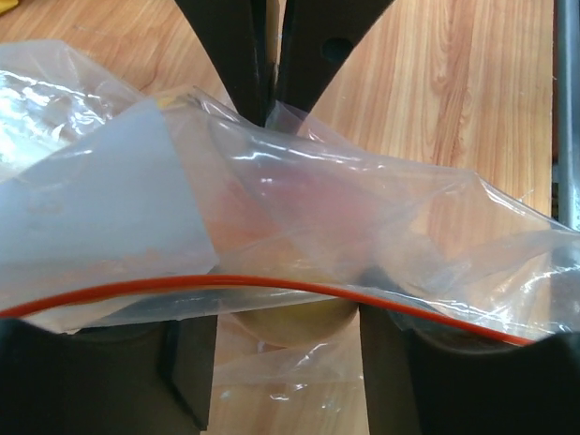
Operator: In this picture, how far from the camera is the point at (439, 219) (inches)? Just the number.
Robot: 7.7
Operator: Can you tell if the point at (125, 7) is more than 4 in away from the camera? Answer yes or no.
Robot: yes
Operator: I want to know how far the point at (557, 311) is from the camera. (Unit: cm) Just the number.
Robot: 18.1
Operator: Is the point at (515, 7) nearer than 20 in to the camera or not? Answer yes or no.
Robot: yes
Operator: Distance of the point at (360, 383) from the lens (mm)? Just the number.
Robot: 167
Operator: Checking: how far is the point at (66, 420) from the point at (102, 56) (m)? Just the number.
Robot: 0.236
